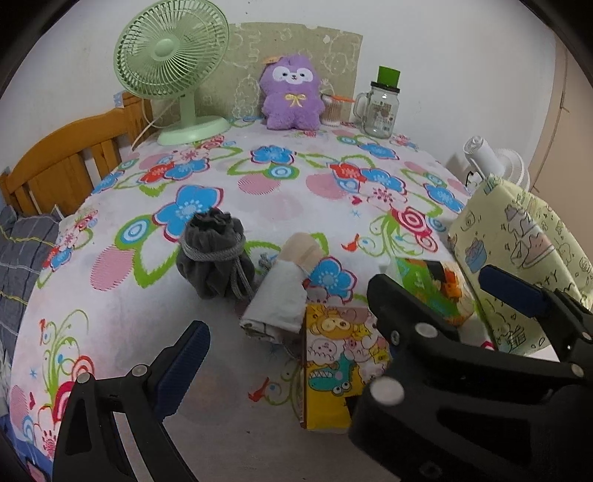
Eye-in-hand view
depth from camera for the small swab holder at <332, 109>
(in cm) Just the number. 46.6
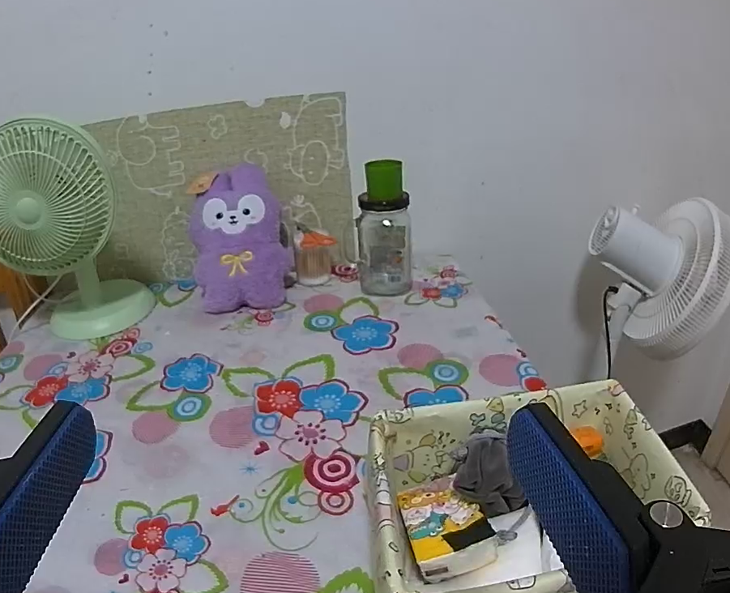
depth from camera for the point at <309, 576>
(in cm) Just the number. 32.2
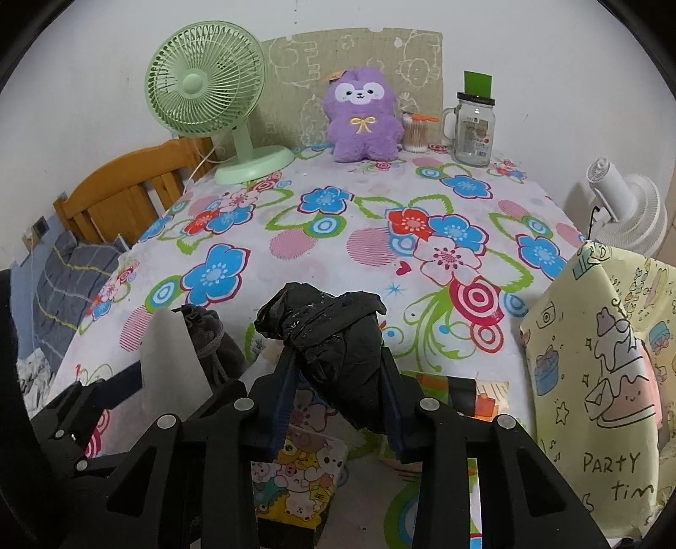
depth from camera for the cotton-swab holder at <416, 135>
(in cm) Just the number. 43.0
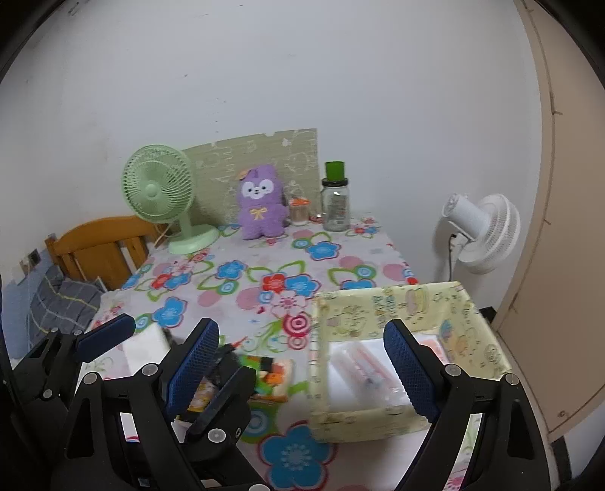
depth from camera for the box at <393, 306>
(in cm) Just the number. 26.9
